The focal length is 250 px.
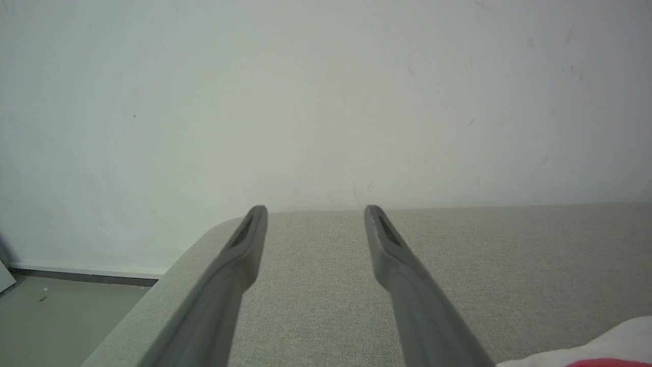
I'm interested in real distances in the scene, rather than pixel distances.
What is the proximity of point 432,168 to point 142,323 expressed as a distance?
1.840ft

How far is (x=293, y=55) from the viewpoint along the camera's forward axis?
0.485 meters

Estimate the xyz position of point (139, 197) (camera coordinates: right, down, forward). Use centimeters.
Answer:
(-51.9, 5.9, 68.8)

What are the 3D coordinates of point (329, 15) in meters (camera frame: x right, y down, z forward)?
(0.009, -0.293, 0.449)

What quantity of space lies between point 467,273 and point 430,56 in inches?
14.97

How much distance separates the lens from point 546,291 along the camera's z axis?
0.221 metres

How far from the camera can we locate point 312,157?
0.575 meters

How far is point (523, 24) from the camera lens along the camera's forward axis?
0.414 meters

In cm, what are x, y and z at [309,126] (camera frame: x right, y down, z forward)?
(-3.3, -10.9, 54.2)

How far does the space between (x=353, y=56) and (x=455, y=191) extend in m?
0.367

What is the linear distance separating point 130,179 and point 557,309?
2.838 feet

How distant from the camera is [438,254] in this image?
0.967ft

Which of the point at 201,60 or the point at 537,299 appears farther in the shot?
the point at 201,60

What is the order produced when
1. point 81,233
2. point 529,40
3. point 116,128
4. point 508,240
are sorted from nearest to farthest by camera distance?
point 508,240, point 529,40, point 116,128, point 81,233

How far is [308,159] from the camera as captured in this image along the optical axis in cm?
57.8

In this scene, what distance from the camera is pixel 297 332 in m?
0.240

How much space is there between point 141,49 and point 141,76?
5.8 cm

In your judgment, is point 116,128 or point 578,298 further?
point 116,128

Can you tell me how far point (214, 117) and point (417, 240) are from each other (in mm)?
487

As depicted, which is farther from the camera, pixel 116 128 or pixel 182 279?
pixel 116 128

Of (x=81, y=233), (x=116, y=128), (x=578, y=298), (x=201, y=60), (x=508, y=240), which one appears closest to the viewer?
(x=578, y=298)

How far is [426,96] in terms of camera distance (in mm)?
485

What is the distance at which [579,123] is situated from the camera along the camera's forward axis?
18.29 inches
